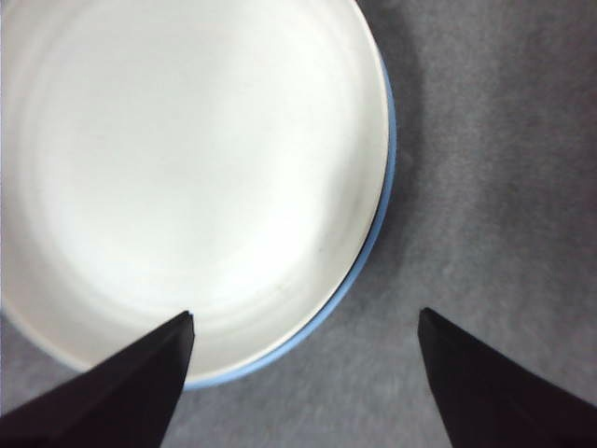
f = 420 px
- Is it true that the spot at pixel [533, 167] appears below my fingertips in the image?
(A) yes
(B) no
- (B) no
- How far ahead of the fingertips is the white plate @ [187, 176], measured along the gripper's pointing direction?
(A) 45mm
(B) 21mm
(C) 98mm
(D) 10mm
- (C) 98mm
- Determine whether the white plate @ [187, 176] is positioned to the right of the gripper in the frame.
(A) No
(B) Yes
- (A) No
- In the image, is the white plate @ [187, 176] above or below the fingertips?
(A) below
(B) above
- (B) above
